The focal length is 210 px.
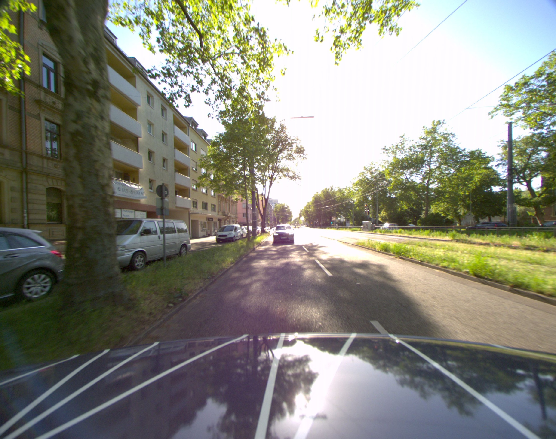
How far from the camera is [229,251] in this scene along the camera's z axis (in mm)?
11420

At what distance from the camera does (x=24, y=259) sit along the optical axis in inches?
165

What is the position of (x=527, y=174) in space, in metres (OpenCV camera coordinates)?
(48.72, -8.65, 40.37)

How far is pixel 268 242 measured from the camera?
2076 centimetres

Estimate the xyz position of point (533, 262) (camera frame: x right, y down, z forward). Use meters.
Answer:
(8.65, 1.45, 6.86)

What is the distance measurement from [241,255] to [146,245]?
4.30 meters

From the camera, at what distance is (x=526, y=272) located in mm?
5674

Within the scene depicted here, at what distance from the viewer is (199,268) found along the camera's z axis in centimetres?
738

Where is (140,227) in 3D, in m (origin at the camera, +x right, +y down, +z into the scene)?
(-4.87, 0.31, 7.53)

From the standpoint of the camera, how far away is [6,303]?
3.87 m

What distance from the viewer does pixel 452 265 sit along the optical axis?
623cm

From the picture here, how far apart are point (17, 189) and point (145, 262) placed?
9275 millimetres

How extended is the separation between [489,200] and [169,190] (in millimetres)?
54475

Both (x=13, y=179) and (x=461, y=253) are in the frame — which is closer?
(x=461, y=253)

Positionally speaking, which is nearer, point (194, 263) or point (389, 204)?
point (194, 263)

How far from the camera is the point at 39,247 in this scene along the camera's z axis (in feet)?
14.9

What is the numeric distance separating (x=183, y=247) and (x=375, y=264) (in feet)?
28.4

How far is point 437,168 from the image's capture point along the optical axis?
34937mm

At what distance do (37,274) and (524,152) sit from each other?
229ft

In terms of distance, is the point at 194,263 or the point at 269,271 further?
the point at 194,263

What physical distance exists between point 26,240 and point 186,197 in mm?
25435

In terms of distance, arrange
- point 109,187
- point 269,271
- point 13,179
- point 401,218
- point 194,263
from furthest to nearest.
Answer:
point 401,218
point 109,187
point 13,179
point 194,263
point 269,271

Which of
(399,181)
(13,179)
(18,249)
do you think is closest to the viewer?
(18,249)
